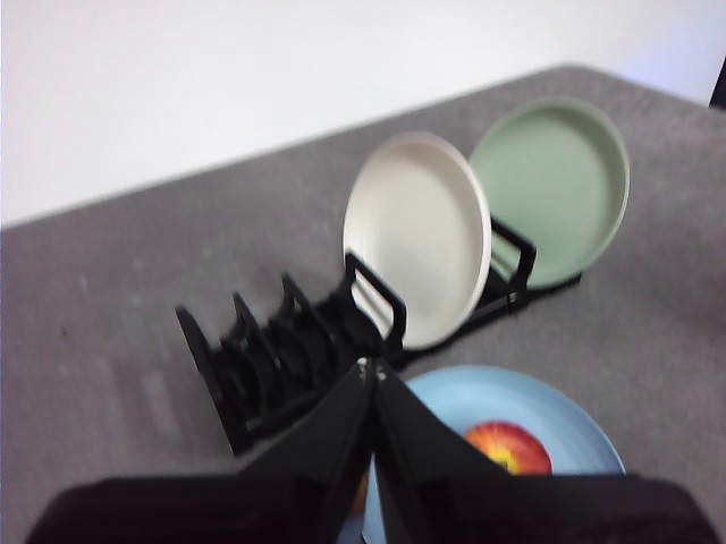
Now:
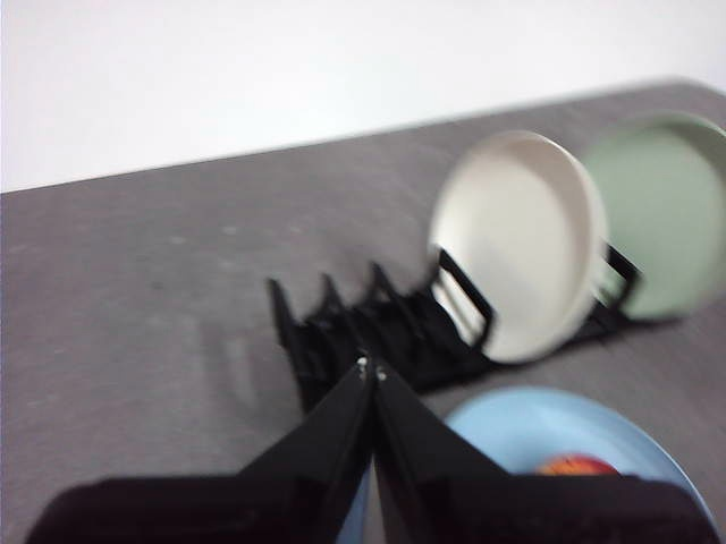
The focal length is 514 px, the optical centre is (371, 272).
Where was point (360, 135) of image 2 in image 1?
[267, 152]
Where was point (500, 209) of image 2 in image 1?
[399, 204]
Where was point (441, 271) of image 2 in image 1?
[356, 273]
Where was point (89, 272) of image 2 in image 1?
out of view
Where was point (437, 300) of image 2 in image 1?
[355, 302]
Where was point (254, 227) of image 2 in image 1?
[165, 257]
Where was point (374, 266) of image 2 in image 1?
[285, 279]
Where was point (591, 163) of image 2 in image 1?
[481, 151]
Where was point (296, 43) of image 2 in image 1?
[185, 68]
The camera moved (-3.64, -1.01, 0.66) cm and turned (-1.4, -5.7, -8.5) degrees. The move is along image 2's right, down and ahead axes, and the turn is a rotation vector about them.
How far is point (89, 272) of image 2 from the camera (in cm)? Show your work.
Same point in image 1: out of view, so can't triangulate
Depth ≈ 59.3 cm
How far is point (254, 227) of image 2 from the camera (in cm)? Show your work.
Same point in image 1: (165, 257)
Lens distortion: small
With the camera's turn undone = (165, 257) rotated by (1.4, 5.7, 8.5) degrees = (227, 220)
Parallax in x = 227 - 254 = -27 px
Pixels from centre = 227 - 371 = -144 px
Depth = (focal length * move right - pixels from centre * move ahead) / parallax = (514 * (-3.64) - (-144) * 0.66) / (-27) = (-1870.96 - (-95.04)) / (-27) = -1775.92 / (-27) = 65.8 cm
